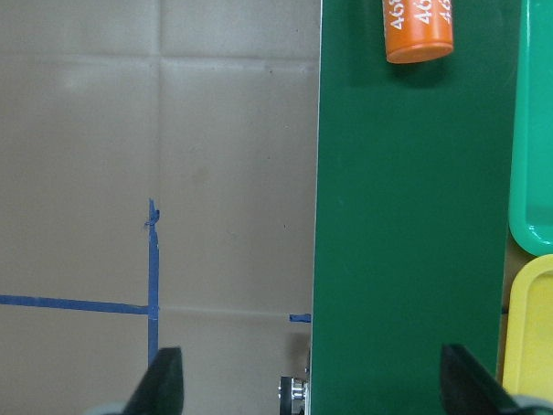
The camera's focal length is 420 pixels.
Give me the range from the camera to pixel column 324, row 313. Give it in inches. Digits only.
13.5
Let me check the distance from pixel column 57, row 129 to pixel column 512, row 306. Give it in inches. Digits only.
18.0
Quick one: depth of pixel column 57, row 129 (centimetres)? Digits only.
41.7
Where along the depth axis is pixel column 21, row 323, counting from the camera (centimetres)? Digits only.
44.3
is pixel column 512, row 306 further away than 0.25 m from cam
yes
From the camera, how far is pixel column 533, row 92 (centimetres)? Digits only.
37.7
